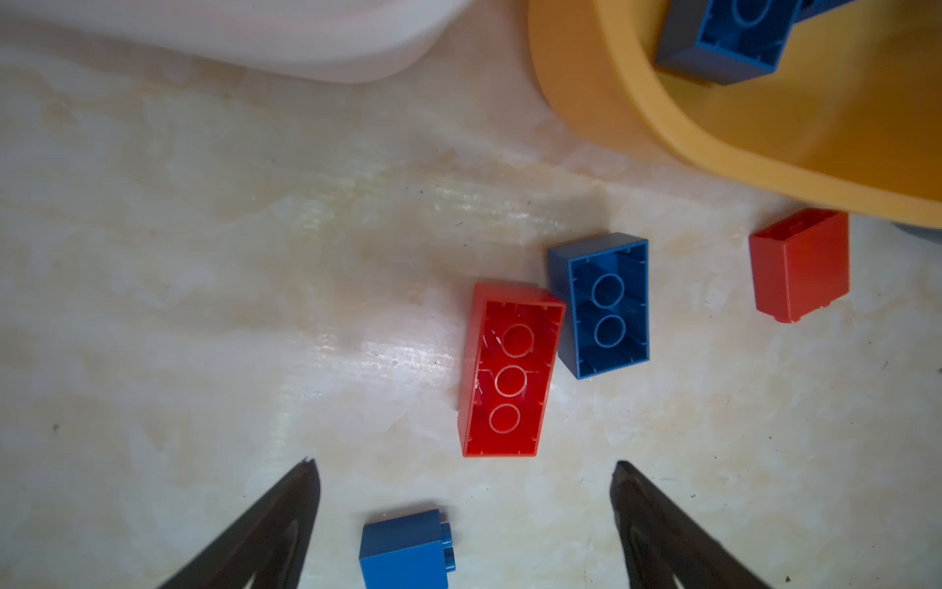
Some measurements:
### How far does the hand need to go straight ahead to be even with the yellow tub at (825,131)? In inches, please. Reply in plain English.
The gripper's remaining advance to be level with the yellow tub at (825,131) is 3.4 inches.

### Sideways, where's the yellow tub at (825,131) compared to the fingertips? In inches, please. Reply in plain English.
The TCP must translate sideways to align with the yellow tub at (825,131), by 6.0 inches right.

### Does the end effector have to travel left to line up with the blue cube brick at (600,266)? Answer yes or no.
no

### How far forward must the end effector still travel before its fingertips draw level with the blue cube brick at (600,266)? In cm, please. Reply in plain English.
The approach depth from the fingertips to the blue cube brick at (600,266) is about 5.7 centimetres.

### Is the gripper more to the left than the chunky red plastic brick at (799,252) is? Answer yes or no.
yes

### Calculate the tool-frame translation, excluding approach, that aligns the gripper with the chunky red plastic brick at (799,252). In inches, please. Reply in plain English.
To center the chunky red plastic brick at (799,252) on the tool axis, the gripper moves 5.8 inches right and 1.5 inches up.

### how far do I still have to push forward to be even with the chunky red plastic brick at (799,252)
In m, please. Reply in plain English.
Only counting the approach direction, the chunky red plastic brick at (799,252) is forward of the fingertip plane by 0.070 metres.

